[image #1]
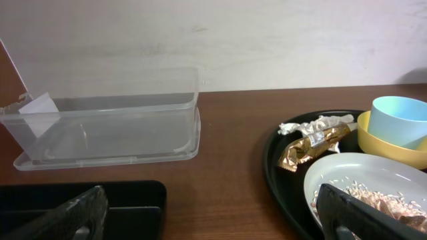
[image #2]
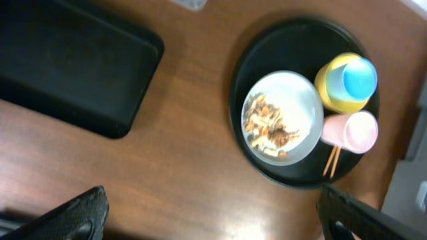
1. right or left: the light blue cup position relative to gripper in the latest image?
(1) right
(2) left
1
